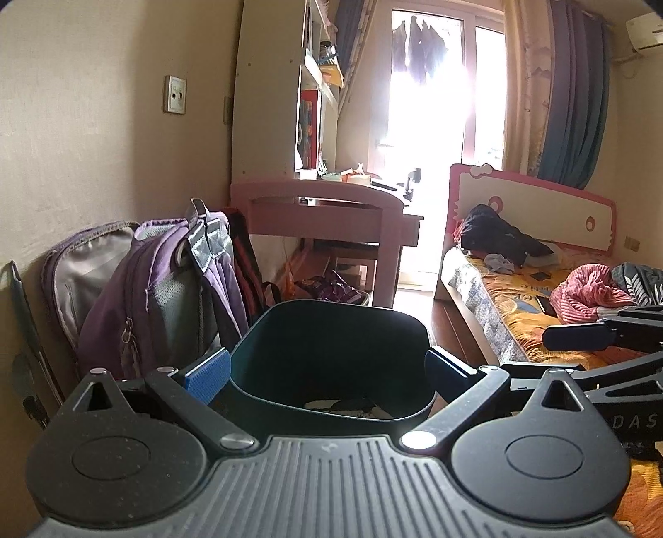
distance camera to the teal trash bin near (331, 331) - 45.9 centimetres
the bed near (538, 298) distance from viewpoint - 113.9 centimetres
the spot at (273, 54) depth from viewpoint - 72.0 centimetres
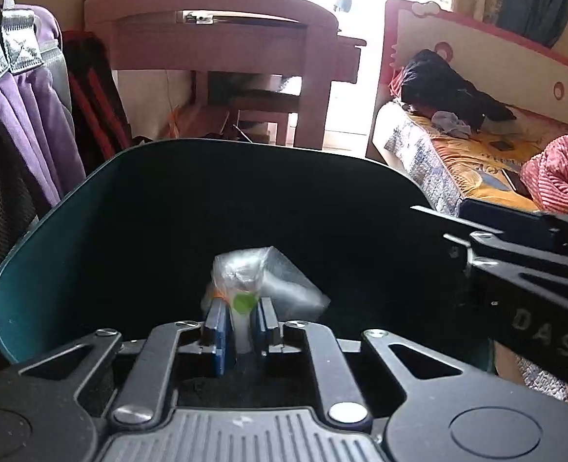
distance camera to the spot at (161, 52) - 62.3 centimetres
the spot at (368, 178) distance from viewpoint - 26.7 centimetres
the dark teal trash bin near (50, 236) depth from viewpoint - 16.8 centimetres
